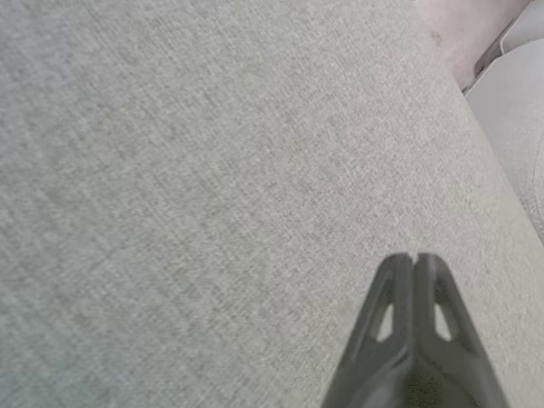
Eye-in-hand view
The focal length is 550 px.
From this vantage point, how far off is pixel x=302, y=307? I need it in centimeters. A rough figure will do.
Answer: It's roughly 16 cm from the lens.
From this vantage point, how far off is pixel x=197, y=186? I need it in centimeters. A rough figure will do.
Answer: It's roughly 15 cm from the lens.
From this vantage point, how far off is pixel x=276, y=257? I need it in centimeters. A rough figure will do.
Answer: It's roughly 16 cm from the lens.
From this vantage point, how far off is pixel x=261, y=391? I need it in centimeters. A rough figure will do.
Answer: It's roughly 14 cm from the lens.
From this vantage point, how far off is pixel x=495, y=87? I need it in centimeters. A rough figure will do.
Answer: It's roughly 105 cm from the lens.
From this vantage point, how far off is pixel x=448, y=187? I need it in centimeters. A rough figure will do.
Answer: It's roughly 27 cm from the lens.
